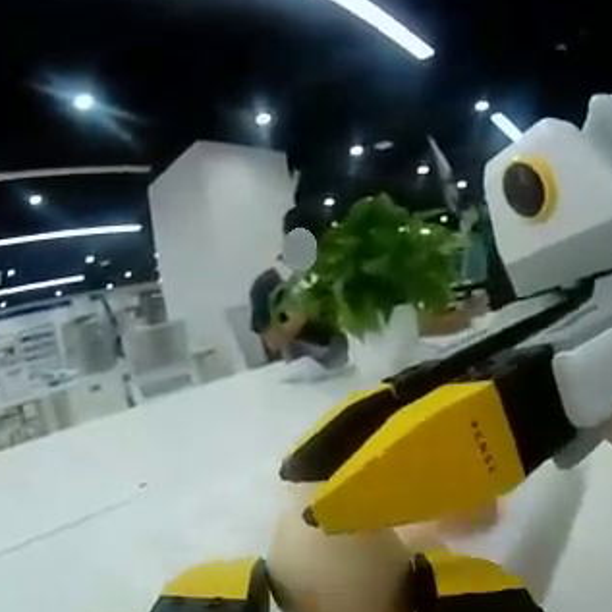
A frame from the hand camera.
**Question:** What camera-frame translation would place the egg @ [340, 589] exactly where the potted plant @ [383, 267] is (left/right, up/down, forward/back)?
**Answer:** right 3.2 inches, then up 8.8 inches, then forward 22.8 inches

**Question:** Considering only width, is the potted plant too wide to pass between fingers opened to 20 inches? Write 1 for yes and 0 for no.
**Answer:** 0

